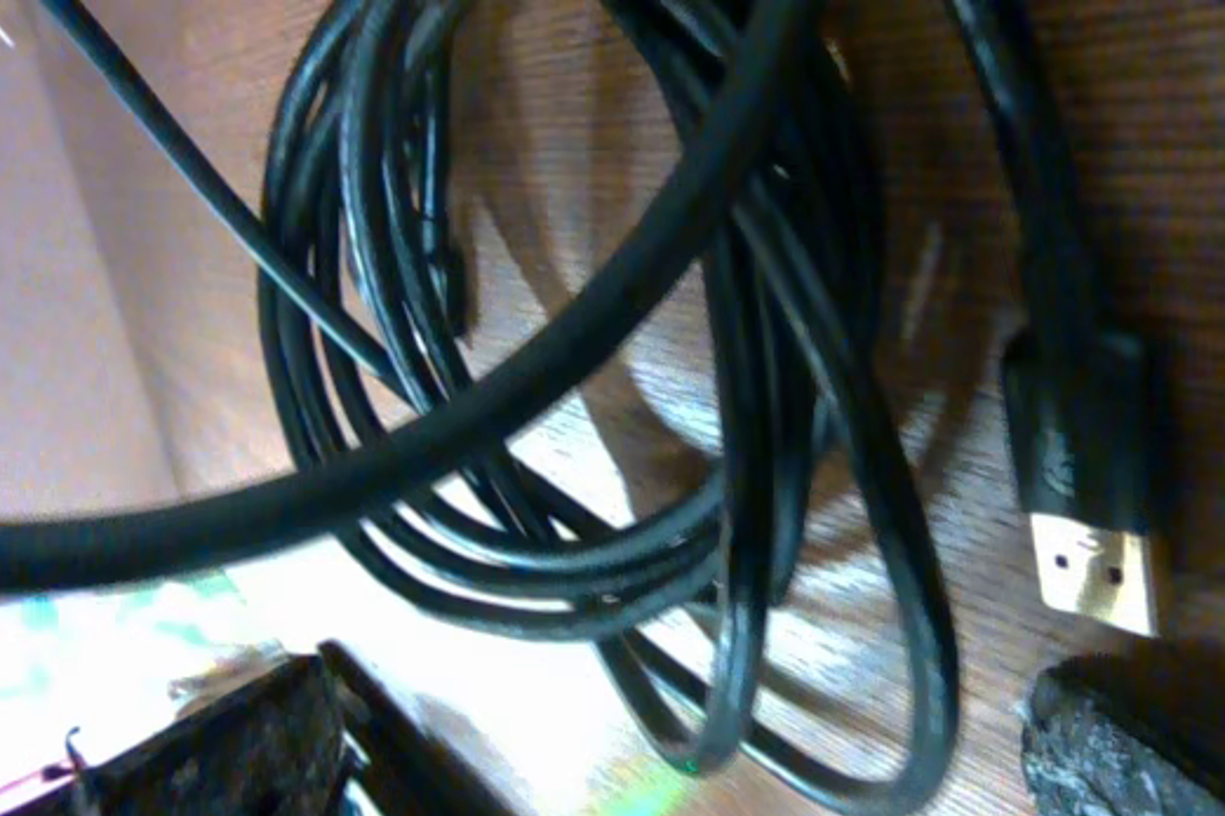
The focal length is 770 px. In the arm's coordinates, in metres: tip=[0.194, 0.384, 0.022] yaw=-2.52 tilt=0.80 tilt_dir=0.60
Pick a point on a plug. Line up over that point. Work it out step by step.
Plug: pixel (1082, 396)
Spot straight below the gripper: (855, 586)
Error right in the picture: about 0.028 m
Error up in the picture: about 0.043 m
Picture right, in the arm's axes = (cos(yaw), sin(yaw)) = (cos(-2.52), sin(-2.52)) = (-0.813, -0.582)
Picture up, in the arm's axes = (-sin(yaw), cos(yaw)) = (0.582, -0.813)
Move = error right * picture right + error up * picture up = 0.028 * (-0.813, -0.582) + 0.043 * (0.582, -0.813) = (0.002, -0.051) m
Goal = tip + move = (0.194, 0.384) + (0.002, -0.051) = (0.196, 0.333) m
Length of the move = sqrt(0.002^2 + (-0.051)^2) = 0.051 m
Already lined up (within 0.02 m)? 0.051 >= 0.02, so no
